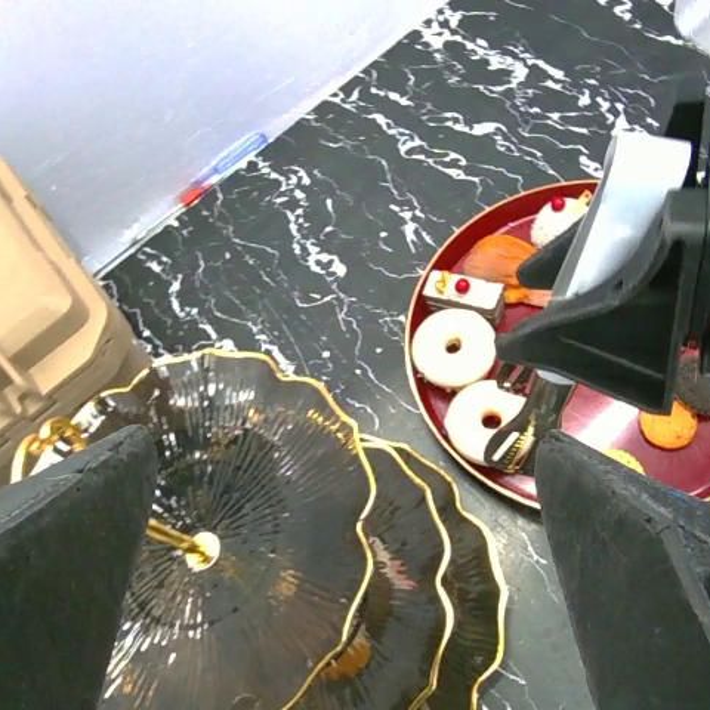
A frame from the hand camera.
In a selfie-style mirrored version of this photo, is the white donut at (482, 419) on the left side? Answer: Yes
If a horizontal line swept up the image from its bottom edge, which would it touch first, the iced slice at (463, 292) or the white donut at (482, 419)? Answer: The white donut
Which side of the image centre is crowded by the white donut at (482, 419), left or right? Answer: Right
